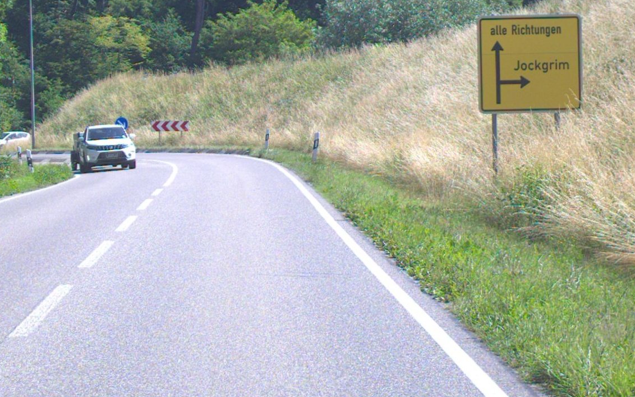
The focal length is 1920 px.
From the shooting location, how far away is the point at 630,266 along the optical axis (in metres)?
16.7

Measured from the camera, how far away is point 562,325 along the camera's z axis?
12046mm

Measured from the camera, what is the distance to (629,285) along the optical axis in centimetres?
1592

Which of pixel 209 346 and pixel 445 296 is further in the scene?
pixel 445 296

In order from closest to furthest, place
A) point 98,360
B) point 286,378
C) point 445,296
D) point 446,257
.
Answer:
1. point 286,378
2. point 98,360
3. point 445,296
4. point 446,257

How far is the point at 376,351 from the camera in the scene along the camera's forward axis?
12291mm

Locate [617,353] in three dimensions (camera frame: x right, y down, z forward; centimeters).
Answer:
(169, 86, 1089)

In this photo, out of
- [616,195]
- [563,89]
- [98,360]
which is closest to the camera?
[98,360]

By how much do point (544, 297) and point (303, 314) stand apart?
1.81 metres

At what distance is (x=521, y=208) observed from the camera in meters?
26.3

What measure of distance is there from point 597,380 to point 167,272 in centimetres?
867

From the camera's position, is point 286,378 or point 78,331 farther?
point 78,331

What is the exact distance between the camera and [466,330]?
532 inches

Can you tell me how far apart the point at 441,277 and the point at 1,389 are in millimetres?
7367

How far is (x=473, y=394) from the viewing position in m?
10.4

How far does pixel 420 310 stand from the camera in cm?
1481

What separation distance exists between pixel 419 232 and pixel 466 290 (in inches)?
215

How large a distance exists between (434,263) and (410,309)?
353cm

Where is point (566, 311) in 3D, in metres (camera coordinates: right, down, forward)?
(1.64, 0.74, 12.70)

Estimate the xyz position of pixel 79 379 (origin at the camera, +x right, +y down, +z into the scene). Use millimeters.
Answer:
(-1328, 1008, 10739)

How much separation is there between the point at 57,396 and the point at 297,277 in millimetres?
7375

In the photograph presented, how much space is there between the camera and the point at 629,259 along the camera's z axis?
1643cm

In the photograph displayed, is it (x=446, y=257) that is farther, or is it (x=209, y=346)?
(x=446, y=257)
